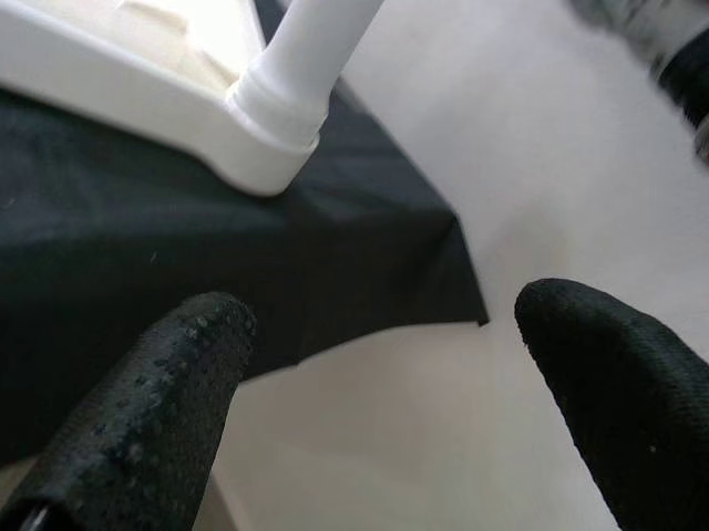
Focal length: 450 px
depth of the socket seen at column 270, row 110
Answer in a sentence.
The camera is 27.6 cm from the socket seen at column 270, row 110.
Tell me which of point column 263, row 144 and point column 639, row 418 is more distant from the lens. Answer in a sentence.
Point column 263, row 144 is farther.
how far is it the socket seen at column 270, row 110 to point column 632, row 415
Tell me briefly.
Looks like 25.7 cm.
